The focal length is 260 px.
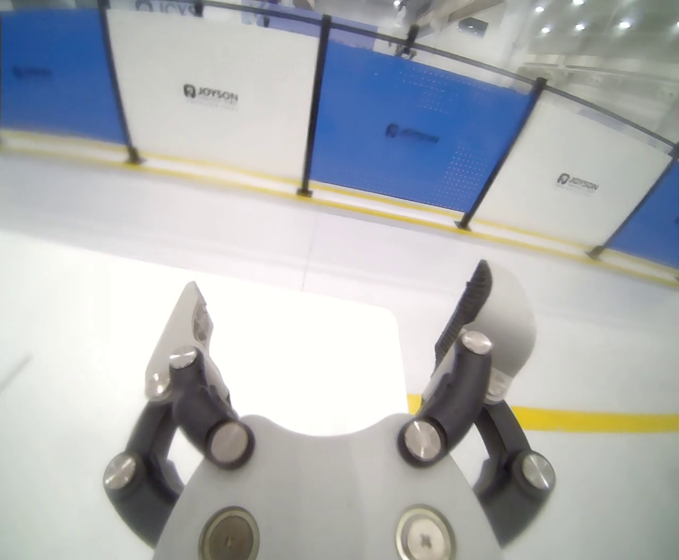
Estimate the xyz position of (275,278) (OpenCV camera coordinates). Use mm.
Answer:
(-312, 44, 1365)

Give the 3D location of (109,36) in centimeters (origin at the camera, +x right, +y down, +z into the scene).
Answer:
(-150.6, -157.6, 152.7)

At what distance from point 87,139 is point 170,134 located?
0.775 metres

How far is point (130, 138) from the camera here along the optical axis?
1972mm

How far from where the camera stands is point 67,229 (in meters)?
1.403

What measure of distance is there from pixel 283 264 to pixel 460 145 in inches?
61.20

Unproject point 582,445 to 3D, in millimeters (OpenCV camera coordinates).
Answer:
(1085, 758, 998)

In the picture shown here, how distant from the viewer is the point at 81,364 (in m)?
0.326

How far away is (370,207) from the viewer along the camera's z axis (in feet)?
6.815

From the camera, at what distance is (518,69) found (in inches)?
62.68

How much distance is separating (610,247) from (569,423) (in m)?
2.160

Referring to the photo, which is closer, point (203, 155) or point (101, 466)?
point (101, 466)

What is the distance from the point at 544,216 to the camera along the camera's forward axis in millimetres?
2125

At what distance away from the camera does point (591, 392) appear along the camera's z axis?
1195mm

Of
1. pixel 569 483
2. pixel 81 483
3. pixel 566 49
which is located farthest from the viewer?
pixel 566 49

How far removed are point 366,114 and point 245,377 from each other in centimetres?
190.1

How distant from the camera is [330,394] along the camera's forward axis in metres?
0.359

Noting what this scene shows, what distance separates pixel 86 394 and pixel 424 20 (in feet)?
7.474

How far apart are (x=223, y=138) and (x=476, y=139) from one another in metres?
1.892

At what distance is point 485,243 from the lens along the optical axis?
199.8 centimetres

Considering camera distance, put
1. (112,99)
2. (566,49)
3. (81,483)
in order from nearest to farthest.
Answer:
(81,483), (566,49), (112,99)

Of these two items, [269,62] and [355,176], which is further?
[355,176]

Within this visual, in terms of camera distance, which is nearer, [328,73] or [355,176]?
[328,73]
